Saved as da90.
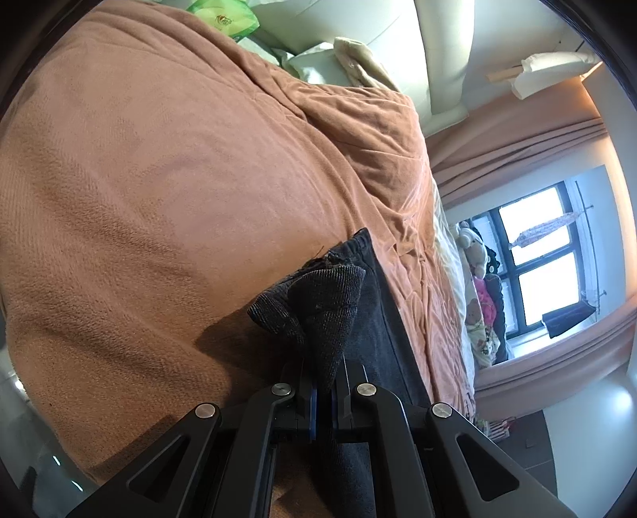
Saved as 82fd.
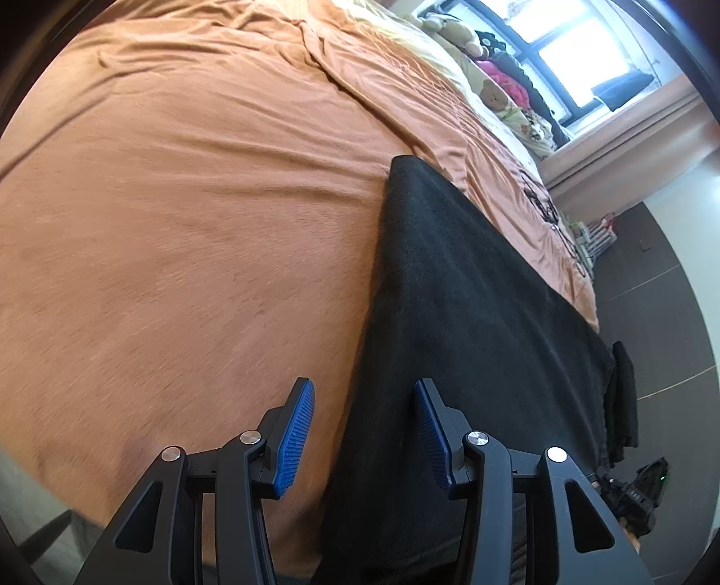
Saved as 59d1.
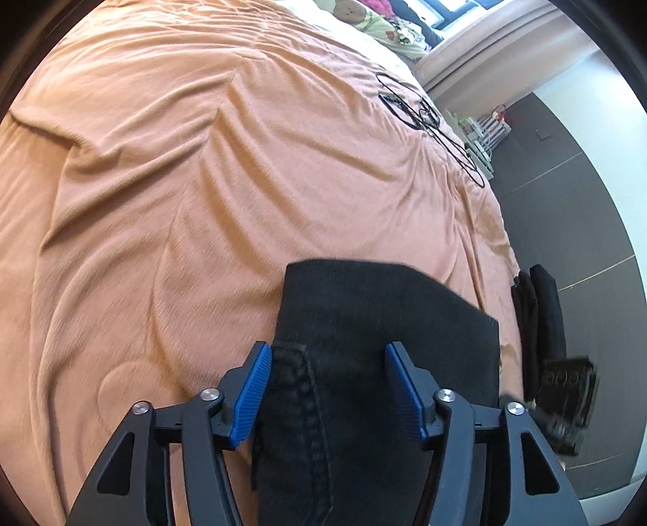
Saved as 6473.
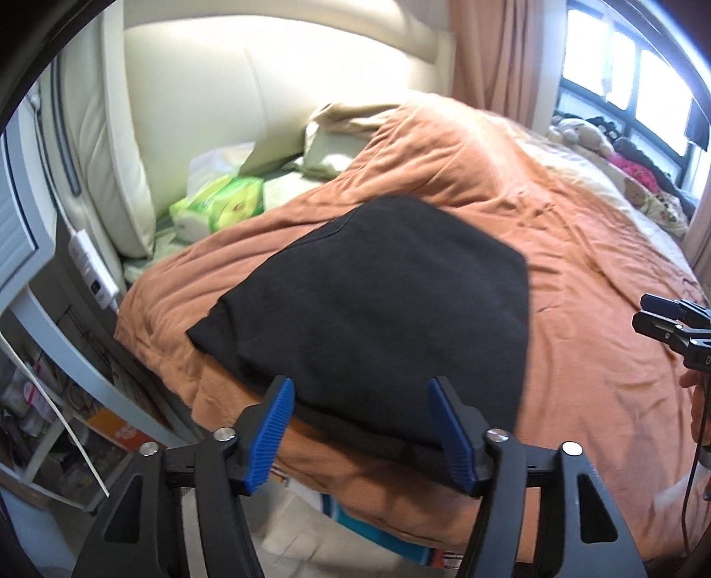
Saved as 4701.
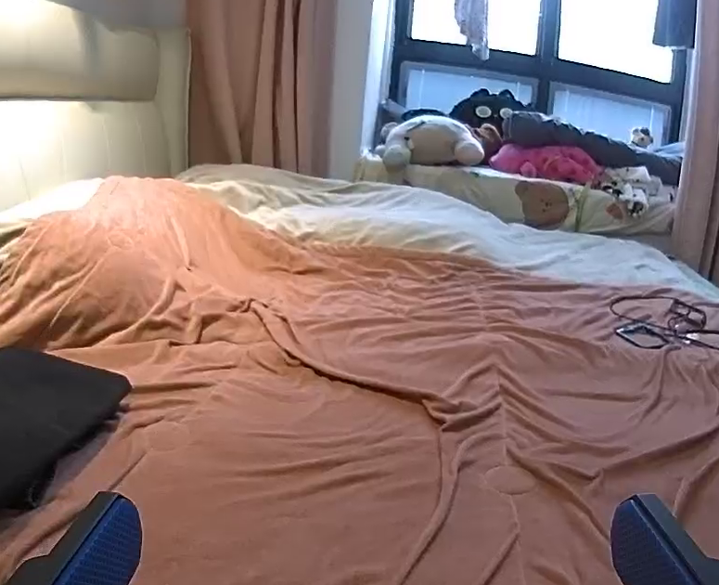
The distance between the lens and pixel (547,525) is 48.3 cm.
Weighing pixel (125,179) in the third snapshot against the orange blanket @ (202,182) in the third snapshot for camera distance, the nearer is pixel (125,179) in the third snapshot.
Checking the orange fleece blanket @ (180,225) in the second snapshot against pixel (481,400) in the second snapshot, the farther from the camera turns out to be pixel (481,400) in the second snapshot.
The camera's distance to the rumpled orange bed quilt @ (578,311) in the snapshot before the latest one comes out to 26.6 cm.
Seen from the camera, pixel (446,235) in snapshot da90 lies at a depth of 121.4 cm.
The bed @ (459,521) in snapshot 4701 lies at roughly 48.2 cm from the camera.
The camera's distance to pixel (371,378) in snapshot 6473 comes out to 16.5 cm.
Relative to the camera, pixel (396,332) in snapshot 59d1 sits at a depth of 12.7 cm.
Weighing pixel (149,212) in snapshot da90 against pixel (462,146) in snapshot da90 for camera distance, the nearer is pixel (149,212) in snapshot da90.
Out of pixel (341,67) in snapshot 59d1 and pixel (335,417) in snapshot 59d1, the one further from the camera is pixel (341,67) in snapshot 59d1.
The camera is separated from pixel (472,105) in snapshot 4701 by 235.2 cm.
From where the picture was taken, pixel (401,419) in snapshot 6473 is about 14.3 cm away.
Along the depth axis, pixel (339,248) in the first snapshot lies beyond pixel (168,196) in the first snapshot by 13.0 cm.
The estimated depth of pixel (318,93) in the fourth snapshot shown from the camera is 47.5 cm.
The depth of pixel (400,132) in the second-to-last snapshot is 40.5 cm.
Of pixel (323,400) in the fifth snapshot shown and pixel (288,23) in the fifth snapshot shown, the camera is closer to pixel (323,400) in the fifth snapshot shown.
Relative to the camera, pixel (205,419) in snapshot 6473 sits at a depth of 18.2 cm.
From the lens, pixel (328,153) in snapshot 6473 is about 48.6 cm away.
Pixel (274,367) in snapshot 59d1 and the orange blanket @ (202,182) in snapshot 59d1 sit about 12.5 cm from each other.
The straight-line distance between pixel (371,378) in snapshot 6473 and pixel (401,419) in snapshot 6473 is 3.3 cm.
